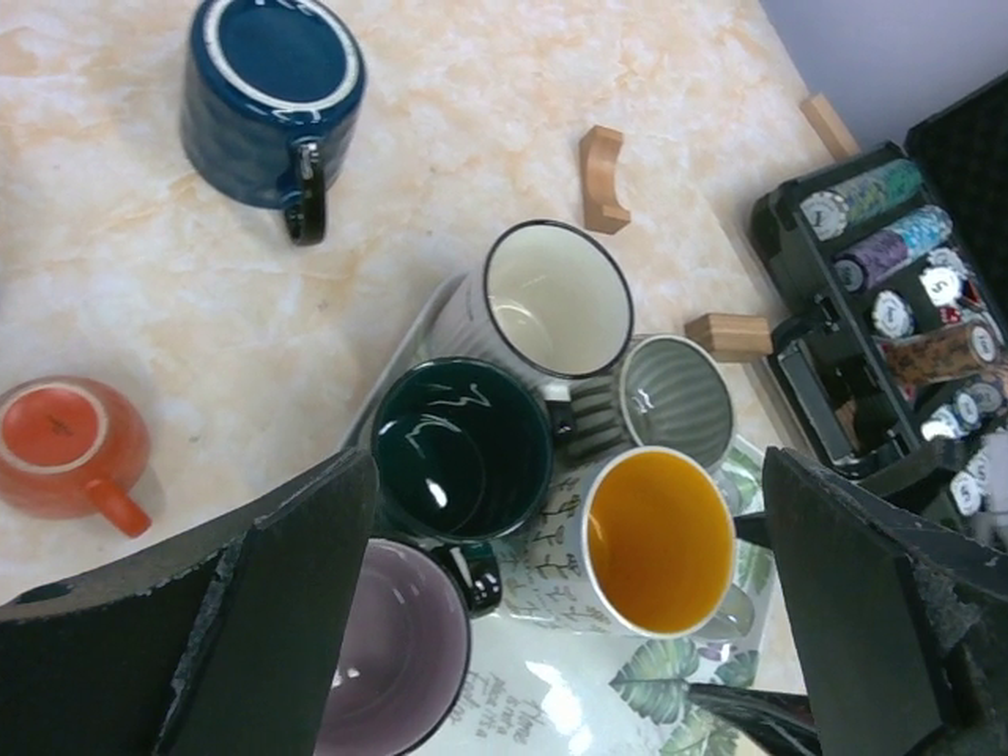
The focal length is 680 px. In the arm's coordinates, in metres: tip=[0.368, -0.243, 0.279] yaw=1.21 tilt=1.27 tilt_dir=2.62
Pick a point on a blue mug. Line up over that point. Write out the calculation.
Blue mug: pixel (274, 70)
Going straight down, the gripper lands at: (387, 546)
Gap right in the image ≈ -0.078 m
Gap up in the image ≈ 0.222 m
Image right, in the arm's axes = (cos(yaw), sin(yaw)) = (cos(1.21), sin(1.21)) = (0.353, 0.936)
Image up, in the arm's axes = (-sin(yaw), cos(yaw)) = (-0.936, 0.353)
Move = gap right × image right + gap up × image up = -0.078 × (0.353, 0.936) + 0.222 × (-0.936, 0.353) = (-0.235, 0.005) m
New position = tip + move = (0.368, -0.243) + (-0.235, 0.005) = (0.133, -0.238) m
Distance to move = √((-0.235)² + 0.005²) = 0.235 m
Lined up before moving (within 0.02 m)? 0.235 ≥ 0.02, so no
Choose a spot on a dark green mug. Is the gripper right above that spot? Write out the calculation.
Dark green mug: pixel (460, 432)
Going straight down, the gripper lands at: (387, 546)
Gap right in the image ≈ 0.045 m
Gap up in the image ≈ 0.069 m
Image right, in the arm's axes = (cos(yaw), sin(yaw)) = (cos(1.21), sin(1.21)) = (0.353, 0.936)
Image up, in the arm's axes = (-sin(yaw), cos(yaw)) = (-0.936, 0.353)
Move = gap right × image right + gap up × image up = 0.045 × (0.353, 0.936) + 0.069 × (-0.936, 0.353) = (-0.049, 0.066) m
New position = tip + move = (0.368, -0.243) + (-0.049, 0.066) = (0.319, -0.177) m
Distance to move = √((-0.049)² + 0.066²) = 0.082 m
Lined up (within 0.02 m)? 0.082 ≥ 0.02, so no
